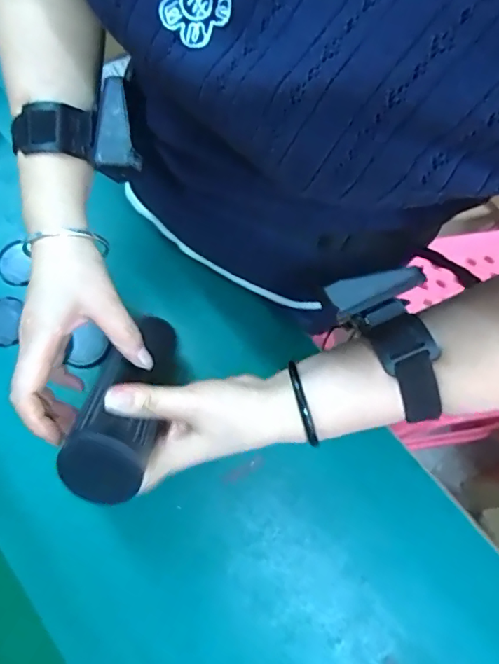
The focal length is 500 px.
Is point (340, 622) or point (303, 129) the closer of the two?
point (303, 129)

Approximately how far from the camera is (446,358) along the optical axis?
32.2 cm

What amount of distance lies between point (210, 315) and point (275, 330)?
0.230 feet

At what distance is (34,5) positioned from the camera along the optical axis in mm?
304

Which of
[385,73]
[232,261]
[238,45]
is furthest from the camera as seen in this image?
[232,261]

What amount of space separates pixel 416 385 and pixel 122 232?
0.31 meters

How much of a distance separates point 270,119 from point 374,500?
0.40 m

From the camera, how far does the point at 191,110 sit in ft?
0.78

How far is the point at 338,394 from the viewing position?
13.41 inches

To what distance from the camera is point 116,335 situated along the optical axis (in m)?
0.33

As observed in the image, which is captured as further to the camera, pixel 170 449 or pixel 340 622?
pixel 340 622

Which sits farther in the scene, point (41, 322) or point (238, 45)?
point (41, 322)

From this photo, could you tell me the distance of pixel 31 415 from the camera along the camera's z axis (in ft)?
1.00

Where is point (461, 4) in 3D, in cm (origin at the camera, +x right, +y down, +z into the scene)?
(6.4, -10.1, 15.3)

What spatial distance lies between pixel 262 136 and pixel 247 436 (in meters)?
0.19

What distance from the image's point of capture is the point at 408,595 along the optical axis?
48.4cm

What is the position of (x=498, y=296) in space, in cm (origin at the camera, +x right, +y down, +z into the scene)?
(15.2, -2.4, 32.8)

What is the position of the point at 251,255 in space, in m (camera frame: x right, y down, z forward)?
(0.001, -0.065, 0.411)

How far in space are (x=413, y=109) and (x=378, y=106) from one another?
0.040ft

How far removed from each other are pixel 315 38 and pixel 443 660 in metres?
0.50

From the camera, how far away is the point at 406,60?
16.7 cm

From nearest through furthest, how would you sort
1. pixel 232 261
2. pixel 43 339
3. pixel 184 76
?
pixel 184 76
pixel 43 339
pixel 232 261

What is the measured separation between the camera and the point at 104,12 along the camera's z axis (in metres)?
0.22
